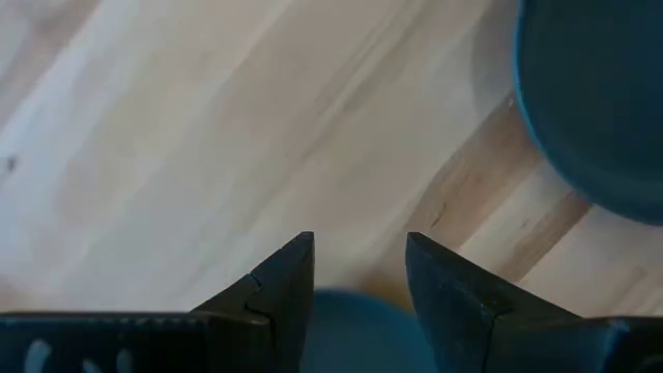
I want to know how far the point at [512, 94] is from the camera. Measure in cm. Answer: 20.5 cm
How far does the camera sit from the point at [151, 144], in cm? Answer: 21.0 cm
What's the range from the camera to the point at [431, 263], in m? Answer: 0.082 m
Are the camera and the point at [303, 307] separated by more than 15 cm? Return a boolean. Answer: false
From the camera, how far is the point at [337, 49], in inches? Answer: 8.0 in
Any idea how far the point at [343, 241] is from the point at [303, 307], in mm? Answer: 133 mm
